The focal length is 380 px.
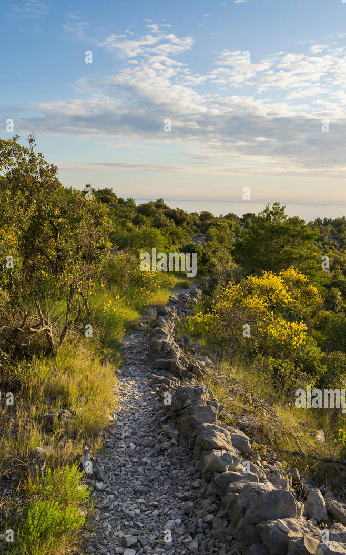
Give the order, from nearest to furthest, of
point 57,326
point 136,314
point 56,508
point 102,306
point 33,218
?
1. point 56,508
2. point 33,218
3. point 57,326
4. point 102,306
5. point 136,314

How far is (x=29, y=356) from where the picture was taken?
694 cm

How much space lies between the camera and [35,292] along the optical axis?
7664mm

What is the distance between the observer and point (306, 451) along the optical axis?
17.5 ft

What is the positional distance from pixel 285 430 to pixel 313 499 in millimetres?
1751

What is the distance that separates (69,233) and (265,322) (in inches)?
229

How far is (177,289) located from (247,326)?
1005 cm

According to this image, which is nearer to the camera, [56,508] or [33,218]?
[56,508]

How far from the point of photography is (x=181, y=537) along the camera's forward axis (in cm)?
372

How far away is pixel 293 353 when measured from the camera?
9.63 meters

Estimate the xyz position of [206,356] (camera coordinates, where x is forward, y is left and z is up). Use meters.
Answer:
(8.95, -0.78, -1.85)

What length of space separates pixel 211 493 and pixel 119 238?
19156 mm

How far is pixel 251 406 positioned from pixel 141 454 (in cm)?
215

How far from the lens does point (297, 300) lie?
15.4m

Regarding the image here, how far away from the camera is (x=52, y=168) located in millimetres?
7141

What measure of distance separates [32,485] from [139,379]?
405cm

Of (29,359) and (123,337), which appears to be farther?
(123,337)

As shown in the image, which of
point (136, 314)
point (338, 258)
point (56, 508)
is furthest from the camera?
point (338, 258)

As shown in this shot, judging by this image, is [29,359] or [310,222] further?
[310,222]

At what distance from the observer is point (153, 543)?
12.1 ft

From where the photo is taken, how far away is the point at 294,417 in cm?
656

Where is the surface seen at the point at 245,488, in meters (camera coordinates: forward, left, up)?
(3.69, -0.70, -2.06)

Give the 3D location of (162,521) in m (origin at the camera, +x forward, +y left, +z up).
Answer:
(3.99, 0.11, -2.58)
